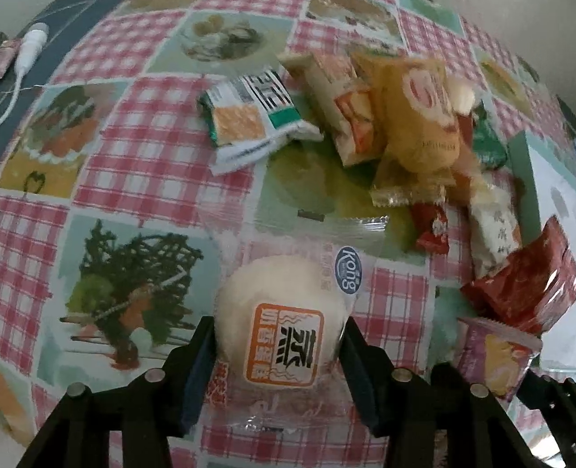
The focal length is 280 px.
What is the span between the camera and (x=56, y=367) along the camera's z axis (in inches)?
4.43

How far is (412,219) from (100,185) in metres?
0.212

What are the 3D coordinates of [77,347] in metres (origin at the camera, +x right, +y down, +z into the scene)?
(-0.127, 0.067, 0.121)

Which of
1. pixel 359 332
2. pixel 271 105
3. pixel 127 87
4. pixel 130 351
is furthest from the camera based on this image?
pixel 127 87

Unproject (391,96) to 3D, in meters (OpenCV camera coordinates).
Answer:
(0.059, -0.078, 0.134)

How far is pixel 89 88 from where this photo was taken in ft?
0.580

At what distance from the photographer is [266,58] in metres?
0.202

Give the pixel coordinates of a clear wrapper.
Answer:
(279, 326)

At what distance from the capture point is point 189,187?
0.160m

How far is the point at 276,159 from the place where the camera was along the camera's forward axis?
172mm

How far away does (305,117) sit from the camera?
0.184 metres

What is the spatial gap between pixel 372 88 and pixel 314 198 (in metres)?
0.083

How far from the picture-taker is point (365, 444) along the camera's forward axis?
0.122 meters

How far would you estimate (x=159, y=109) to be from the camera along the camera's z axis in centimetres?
17.5

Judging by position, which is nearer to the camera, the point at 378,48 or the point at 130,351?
the point at 130,351

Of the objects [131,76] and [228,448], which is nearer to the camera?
[228,448]

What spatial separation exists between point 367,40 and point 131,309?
0.318 m

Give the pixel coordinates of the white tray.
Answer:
(568, 214)

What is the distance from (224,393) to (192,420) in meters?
0.027

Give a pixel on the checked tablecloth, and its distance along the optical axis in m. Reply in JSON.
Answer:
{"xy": [151, 155], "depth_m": 0.163}
